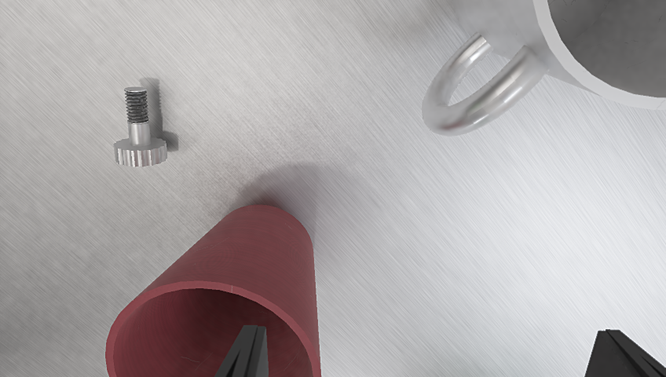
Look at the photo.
1. Must the jaws be moved left so they line up with the mug at (587, 31)?
No.
2. Is 0.1m more than the distance from the fingertips to point (444, 317)?
No.
3. aligned with the bolt at (139, 134) within 0.046m?
No.
4. Point (478, 360) is the target. How far do I shift sideways and vertically to align, in meters? Tell me briefly.
Jog 0.065m right and 0.135m down.
5. Along the gripper's pointing direction, how far is the fingertip plane from the bolt at (139, 134), in meters? Tell me briefly.
Approx. 0.137m.
6. How far across, left or right, is the cup at (213, 320) from the jaws, in meters? Tell me briefly.
Probably 0.082m left.
7. Side of point (121, 211) with respect to the end effector: left or right? Tell me briefly.
Hmm, left.
